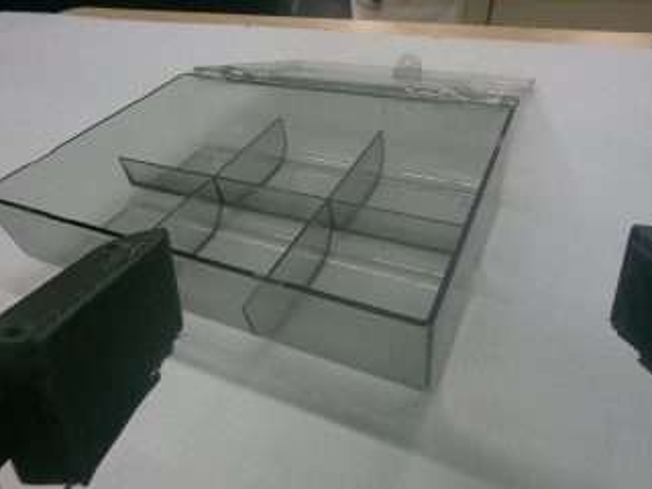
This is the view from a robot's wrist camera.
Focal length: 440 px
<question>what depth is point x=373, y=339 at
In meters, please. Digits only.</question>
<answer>0.123</answer>
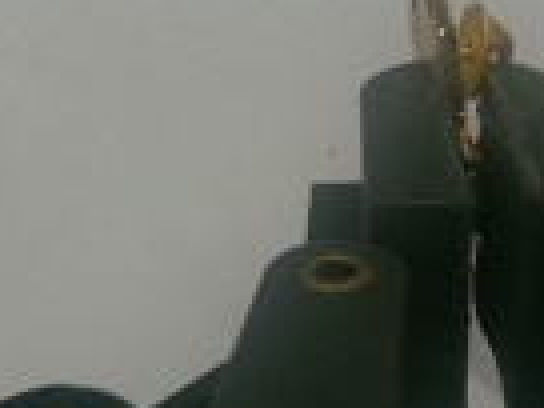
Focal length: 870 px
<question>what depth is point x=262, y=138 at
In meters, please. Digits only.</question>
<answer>0.222</answer>
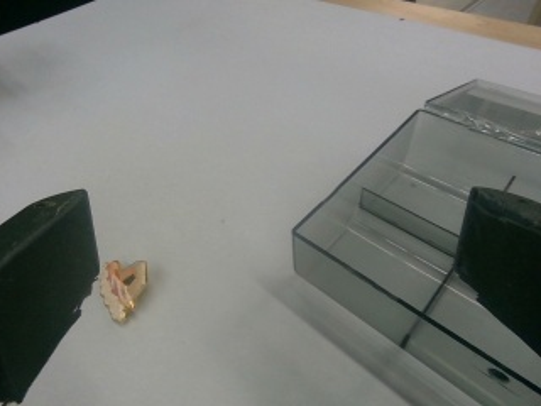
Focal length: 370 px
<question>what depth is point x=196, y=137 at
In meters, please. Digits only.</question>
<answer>0.289</answer>
